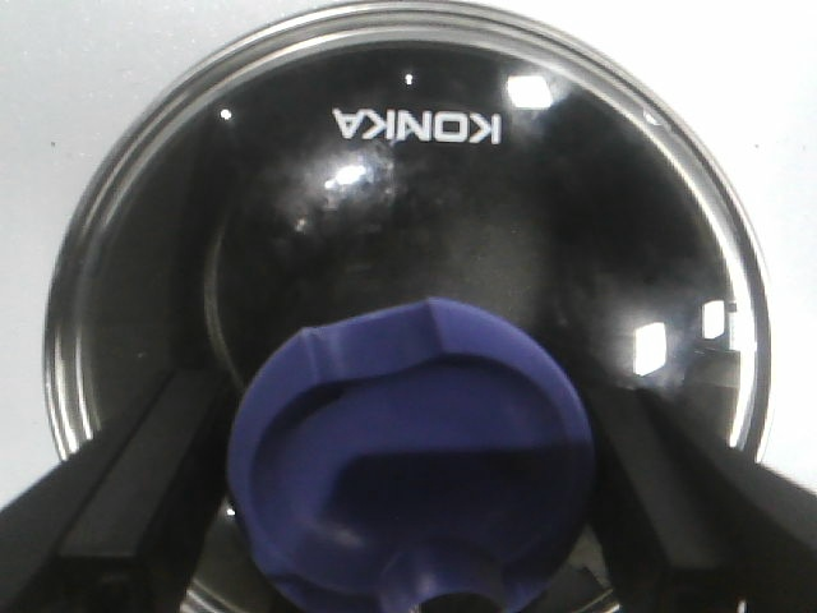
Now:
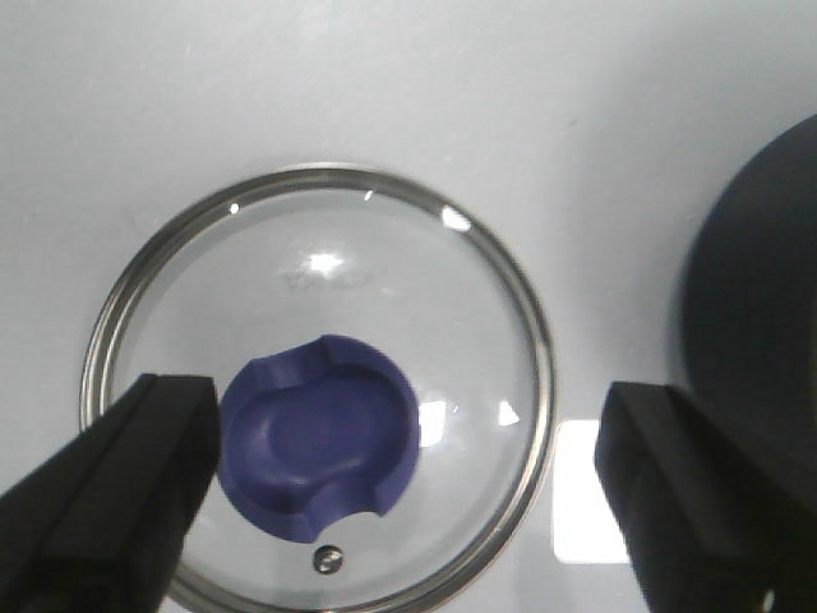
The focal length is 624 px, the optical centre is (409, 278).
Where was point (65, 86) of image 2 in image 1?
out of view
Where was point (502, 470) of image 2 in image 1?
hidden
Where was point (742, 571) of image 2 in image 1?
on the gripper
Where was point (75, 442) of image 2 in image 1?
on the gripper
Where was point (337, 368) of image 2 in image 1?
moved
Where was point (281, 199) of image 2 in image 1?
out of view
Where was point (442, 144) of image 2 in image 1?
out of view
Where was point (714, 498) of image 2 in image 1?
on the gripper
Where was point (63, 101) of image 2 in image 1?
out of view
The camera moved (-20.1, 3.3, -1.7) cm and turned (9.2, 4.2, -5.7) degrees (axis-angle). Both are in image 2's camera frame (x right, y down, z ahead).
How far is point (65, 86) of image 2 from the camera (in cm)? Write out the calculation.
Match in image 1: out of view, so can't triangulate
Estimated depth ≈ 22.9 cm
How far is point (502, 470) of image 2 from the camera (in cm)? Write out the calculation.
Match in image 1: hidden, so can't triangulate
Estimated depth ≈ 24.3 cm
